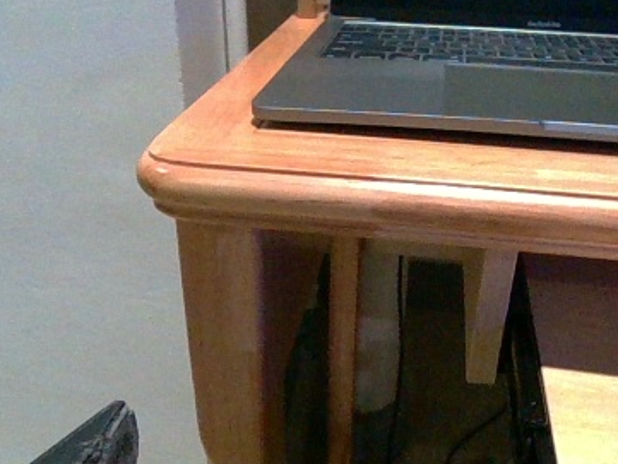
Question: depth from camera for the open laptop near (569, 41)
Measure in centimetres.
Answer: 45.6cm.

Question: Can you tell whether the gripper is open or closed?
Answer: No, only one dark tip shows at the lower left edge, so it isn't clear whether the gripper is open or closed.

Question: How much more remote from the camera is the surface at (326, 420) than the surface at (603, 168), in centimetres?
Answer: 76.8cm.

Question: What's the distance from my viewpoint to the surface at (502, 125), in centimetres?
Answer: 30.5cm.

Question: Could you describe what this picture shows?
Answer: An open grey laptop sits on a wooden desk with a rounded edge beside a pale wall, with dark cables in the shadows underneath and a dark gripper tip at the lower left.

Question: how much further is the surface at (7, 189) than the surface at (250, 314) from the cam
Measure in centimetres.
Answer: 33.8cm.

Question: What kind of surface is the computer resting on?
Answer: A wooden desk

